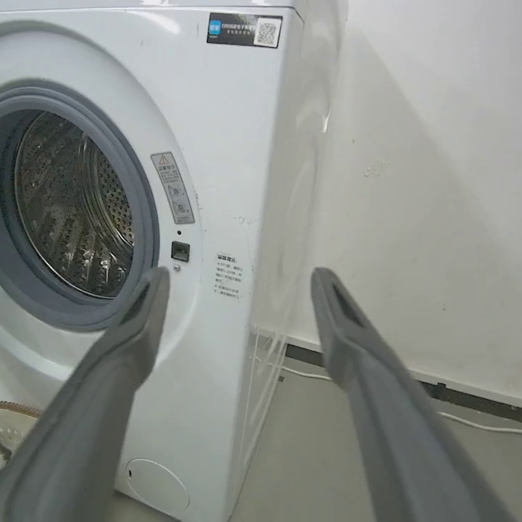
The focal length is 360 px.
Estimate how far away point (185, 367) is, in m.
0.442
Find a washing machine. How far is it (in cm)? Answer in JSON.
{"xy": [131, 111], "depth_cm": 37.9}
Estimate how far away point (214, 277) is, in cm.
38.6
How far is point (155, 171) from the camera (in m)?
0.393
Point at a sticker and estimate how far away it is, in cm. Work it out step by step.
Pixel: (163, 160)
Edge pixels: (161, 153), (186, 223)
Size in pixels = sqrt((186 - 161)**2 + (223 - 153)**2) = 74 px
Actual size ~ 8.0 cm
Depth = focal length * actual size / size in pixels = 360 * 8.0 / 74 = 38.9 cm
